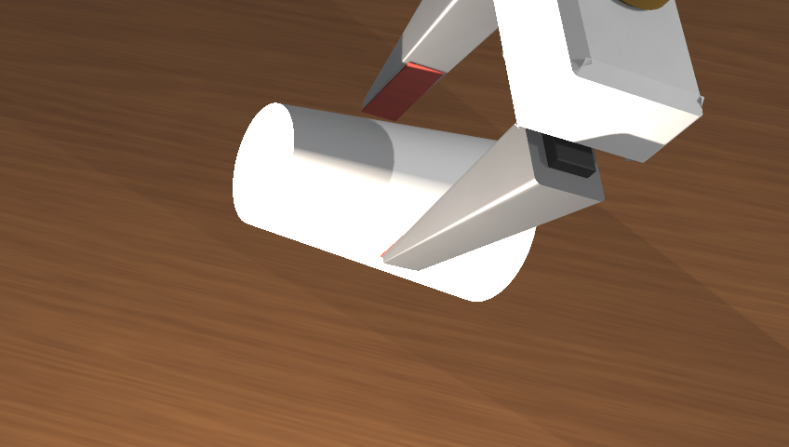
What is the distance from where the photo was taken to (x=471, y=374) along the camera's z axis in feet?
3.66

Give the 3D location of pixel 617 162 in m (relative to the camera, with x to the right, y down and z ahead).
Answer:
(0.179, -0.049, 1.292)

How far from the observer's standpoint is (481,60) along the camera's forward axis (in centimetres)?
140.4

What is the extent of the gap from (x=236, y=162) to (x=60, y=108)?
0.73 m

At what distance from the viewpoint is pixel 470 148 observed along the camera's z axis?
681mm

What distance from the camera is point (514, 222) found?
23.67 inches

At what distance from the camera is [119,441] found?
3.529 feet

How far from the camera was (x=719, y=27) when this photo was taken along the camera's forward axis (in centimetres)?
143.6

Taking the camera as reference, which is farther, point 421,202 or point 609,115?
point 421,202

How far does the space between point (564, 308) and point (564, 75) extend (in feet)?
2.10

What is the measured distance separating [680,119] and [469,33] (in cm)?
12.3

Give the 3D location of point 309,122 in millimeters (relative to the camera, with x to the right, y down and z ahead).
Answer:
(-34, -40, 643)

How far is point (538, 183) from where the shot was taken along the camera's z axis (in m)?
0.56

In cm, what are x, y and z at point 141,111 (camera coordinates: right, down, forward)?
(-21.3, -9.5, 135.9)

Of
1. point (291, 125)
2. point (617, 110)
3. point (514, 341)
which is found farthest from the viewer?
point (514, 341)

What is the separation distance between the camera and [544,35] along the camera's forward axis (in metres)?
0.55

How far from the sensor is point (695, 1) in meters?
1.47

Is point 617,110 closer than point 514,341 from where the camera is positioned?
Yes

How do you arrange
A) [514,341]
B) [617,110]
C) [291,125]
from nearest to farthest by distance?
[617,110] < [291,125] < [514,341]

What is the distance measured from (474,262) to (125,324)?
53.9 centimetres

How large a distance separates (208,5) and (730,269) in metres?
0.56

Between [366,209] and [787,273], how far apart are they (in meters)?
0.62

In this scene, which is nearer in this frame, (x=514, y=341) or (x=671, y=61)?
(x=671, y=61)
